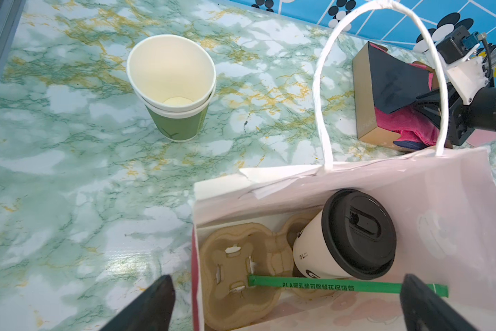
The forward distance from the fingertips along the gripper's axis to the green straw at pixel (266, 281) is 12.7 centimeters.
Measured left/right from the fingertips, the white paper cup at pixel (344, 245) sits 6.1 centimeters to the right.
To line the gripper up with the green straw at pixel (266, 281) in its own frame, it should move 2.0 centimeters to the left and 16.9 centimeters down.
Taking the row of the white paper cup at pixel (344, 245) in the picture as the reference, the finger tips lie below it.
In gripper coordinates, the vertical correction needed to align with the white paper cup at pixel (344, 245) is 8.8 centimeters down.
